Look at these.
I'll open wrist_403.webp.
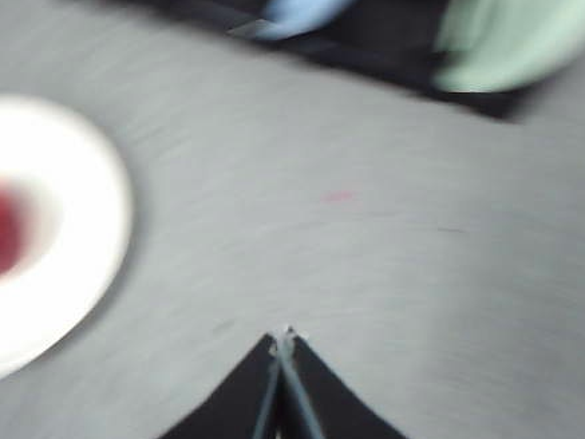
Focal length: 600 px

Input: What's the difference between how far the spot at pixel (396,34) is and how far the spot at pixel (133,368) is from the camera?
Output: 13 cm
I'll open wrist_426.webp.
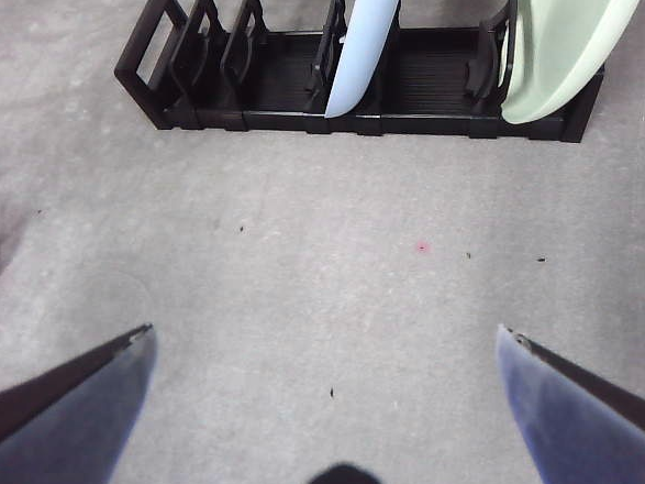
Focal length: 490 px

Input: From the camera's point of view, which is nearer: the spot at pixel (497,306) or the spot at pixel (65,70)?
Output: The spot at pixel (497,306)
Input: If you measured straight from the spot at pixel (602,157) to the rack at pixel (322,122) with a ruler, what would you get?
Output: 24 cm
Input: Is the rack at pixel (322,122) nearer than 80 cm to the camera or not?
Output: Yes
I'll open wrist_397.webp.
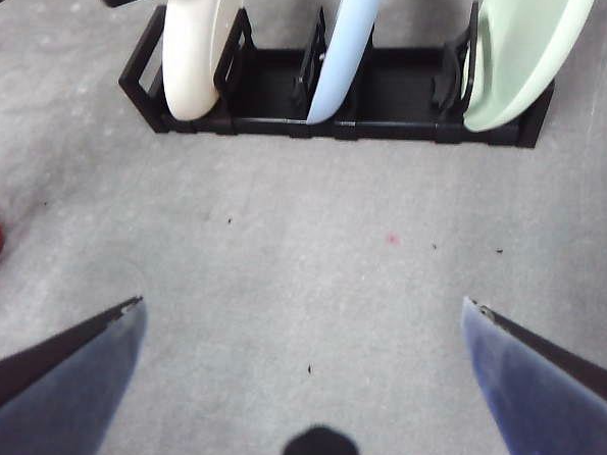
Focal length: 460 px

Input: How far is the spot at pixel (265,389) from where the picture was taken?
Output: 37 cm
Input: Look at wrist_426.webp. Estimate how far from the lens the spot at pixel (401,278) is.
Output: 39 cm
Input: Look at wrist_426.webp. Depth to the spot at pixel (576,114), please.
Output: 38 cm
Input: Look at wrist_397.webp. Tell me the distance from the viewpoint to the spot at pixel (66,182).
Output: 51 cm
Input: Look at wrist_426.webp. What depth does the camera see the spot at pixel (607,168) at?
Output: 39 cm
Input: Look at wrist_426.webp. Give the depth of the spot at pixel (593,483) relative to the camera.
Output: 9 cm
